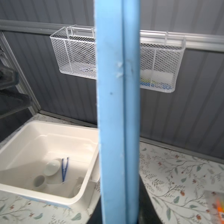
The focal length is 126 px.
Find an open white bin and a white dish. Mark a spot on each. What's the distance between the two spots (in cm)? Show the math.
Open white bin: at (19, 190), depth: about 33.3 cm
White dish: at (52, 166), depth: about 54.3 cm
Gap across the image: about 4.5 cm
Depth gap = 54.3 - 33.3 = 21.0 cm
Total distance = sqrt(gap across the image^2 + depth gap^2) = sqrt(4.5^2 + 21.0^2) = 21.5 cm
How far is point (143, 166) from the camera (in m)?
0.548
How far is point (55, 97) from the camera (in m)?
0.737
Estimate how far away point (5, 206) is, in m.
0.448
